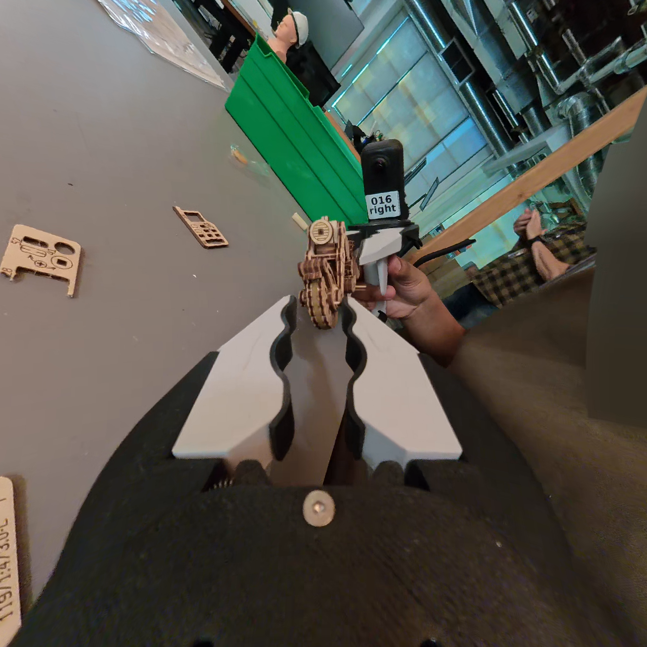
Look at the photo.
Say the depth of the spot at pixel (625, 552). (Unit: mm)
126 mm
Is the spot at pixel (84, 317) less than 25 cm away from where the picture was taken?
yes
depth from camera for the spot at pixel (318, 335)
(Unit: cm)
26.8 cm
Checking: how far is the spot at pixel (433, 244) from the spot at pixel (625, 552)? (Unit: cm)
274.7 cm
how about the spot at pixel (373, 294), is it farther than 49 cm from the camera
no
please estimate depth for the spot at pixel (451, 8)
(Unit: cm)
362.8 cm
